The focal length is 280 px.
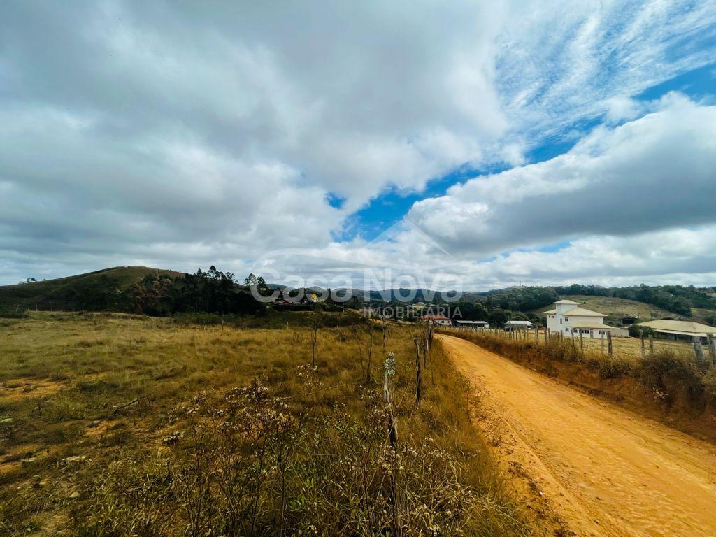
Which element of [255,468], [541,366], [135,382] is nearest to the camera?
[255,468]

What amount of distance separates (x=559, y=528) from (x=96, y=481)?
5.07 m

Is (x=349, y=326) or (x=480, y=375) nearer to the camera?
(x=480, y=375)

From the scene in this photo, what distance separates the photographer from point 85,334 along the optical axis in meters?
18.9

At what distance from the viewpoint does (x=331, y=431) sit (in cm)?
390

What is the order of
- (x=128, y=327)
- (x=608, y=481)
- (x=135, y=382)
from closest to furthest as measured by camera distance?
(x=608, y=481) < (x=135, y=382) < (x=128, y=327)

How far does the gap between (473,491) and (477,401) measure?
478cm

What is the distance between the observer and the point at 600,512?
11.7 feet

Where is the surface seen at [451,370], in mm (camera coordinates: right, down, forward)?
(3385, 3715, 10195)

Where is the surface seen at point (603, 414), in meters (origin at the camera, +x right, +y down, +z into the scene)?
(6.42, 3.83, 7.36)

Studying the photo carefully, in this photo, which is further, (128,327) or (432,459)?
(128,327)

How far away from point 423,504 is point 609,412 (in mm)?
8388

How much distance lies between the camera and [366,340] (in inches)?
646

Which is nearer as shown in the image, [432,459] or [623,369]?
[432,459]

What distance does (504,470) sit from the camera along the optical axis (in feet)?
13.5

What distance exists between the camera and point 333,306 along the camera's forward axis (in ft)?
116

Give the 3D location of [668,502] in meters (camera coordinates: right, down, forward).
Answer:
(4.22, 3.18, 3.83)

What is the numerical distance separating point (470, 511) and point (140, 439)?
5.61 m

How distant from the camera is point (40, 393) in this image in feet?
25.2

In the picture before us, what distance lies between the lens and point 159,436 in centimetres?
524

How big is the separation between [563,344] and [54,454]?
54.5ft

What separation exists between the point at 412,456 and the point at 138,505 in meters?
2.70

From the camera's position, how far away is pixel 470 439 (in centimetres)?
458
